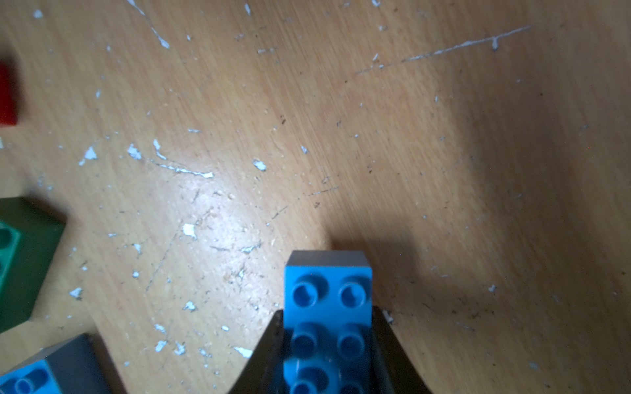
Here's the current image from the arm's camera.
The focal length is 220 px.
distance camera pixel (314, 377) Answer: 7.3 centimeters
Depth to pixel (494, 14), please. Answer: 10.5 centimeters
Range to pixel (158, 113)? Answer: 11.9 centimeters
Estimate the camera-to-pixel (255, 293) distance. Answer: 12.3 centimeters
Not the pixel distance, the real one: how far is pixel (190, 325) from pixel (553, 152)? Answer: 21.1 centimeters
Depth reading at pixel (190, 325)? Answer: 12.7 centimeters
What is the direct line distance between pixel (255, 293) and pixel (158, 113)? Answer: 10.6 centimeters
